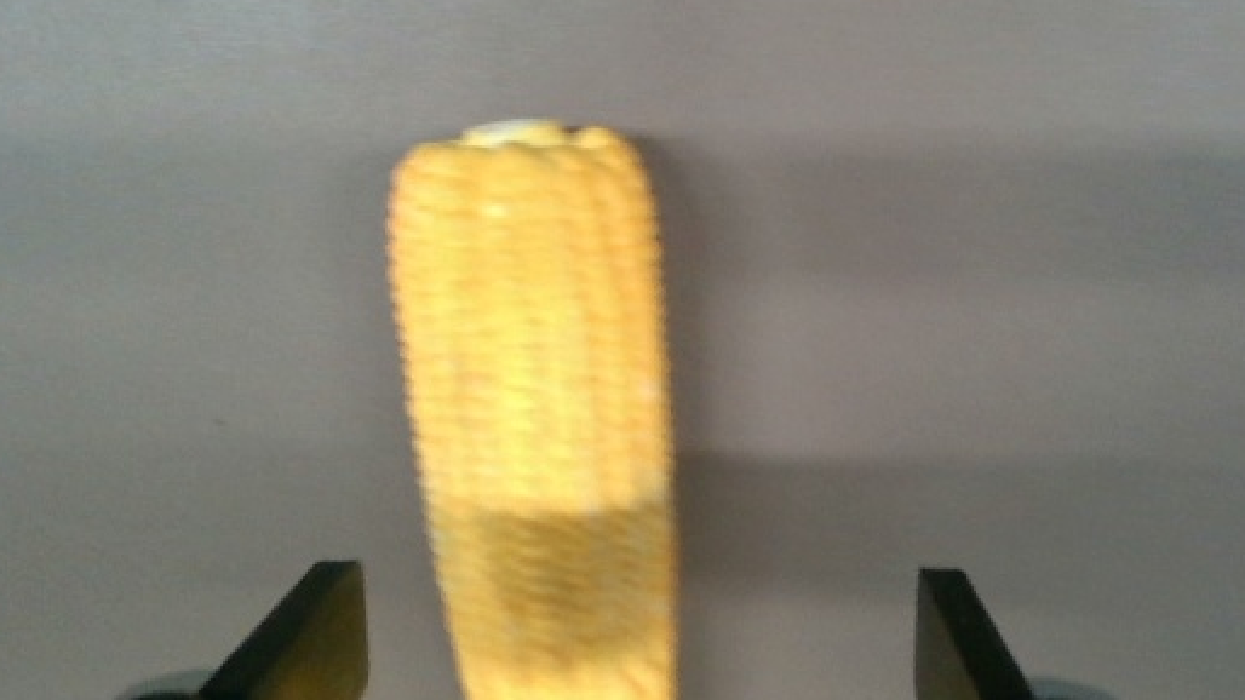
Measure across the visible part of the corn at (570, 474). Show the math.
True size ≈ 4.9 cm
Edge pixels: (421, 484), (670, 468)
Apparent size = √((670 - 421)² + (484 - 468)²) = 250 px
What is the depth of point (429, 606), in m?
0.229
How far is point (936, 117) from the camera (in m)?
0.203
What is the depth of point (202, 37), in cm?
20.7
